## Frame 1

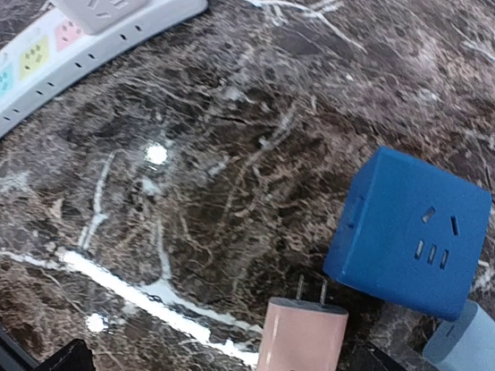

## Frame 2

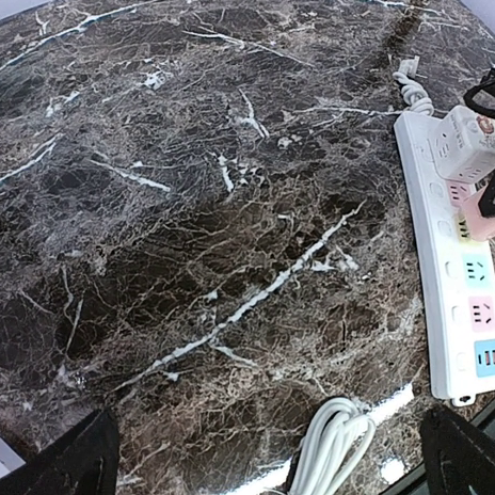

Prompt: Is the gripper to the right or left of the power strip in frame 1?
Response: right

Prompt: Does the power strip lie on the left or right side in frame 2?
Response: right

